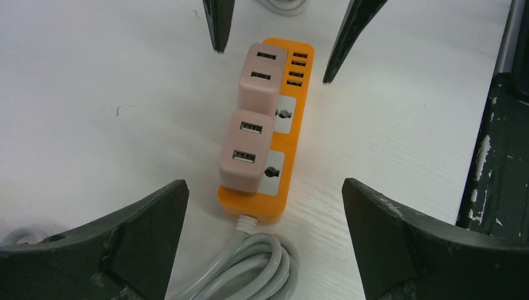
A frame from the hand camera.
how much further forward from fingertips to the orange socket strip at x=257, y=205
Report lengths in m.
0.009 metres
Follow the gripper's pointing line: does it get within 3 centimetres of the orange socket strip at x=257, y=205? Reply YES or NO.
NO
